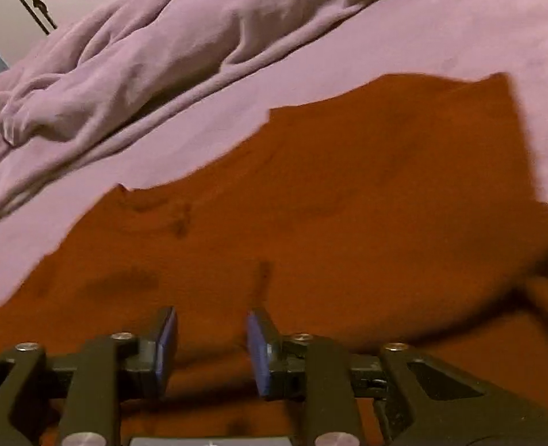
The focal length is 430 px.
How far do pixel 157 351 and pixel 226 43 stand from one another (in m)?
0.50

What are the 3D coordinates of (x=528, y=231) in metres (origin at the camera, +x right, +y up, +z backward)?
(0.112, -0.004, -0.164)

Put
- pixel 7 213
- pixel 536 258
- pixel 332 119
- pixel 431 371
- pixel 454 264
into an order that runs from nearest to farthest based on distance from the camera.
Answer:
pixel 431 371, pixel 536 258, pixel 454 264, pixel 332 119, pixel 7 213

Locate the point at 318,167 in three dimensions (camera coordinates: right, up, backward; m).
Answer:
(0.031, 0.039, -0.298)

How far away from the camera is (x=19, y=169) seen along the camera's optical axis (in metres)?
0.64

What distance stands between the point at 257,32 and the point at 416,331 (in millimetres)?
450

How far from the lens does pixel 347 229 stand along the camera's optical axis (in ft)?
0.79

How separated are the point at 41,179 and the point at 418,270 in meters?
0.63

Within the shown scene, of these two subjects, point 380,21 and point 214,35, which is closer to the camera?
point 380,21

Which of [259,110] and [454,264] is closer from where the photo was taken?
[454,264]

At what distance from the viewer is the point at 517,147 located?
0.20 m

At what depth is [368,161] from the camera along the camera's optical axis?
0.28 meters

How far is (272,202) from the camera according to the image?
29.5 centimetres

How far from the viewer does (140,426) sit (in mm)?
191

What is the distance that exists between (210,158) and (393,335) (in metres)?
0.28

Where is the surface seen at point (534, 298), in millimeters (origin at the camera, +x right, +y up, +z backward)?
(107, -30, -149)

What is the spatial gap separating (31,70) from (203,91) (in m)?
0.55

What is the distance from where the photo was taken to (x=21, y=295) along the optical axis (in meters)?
0.39

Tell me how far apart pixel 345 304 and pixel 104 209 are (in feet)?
0.97

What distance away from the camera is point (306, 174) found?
0.982 ft

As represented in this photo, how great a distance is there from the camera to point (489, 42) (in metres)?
0.31

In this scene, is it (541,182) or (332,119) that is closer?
(541,182)

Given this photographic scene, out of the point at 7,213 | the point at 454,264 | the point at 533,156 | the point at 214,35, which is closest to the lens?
the point at 454,264
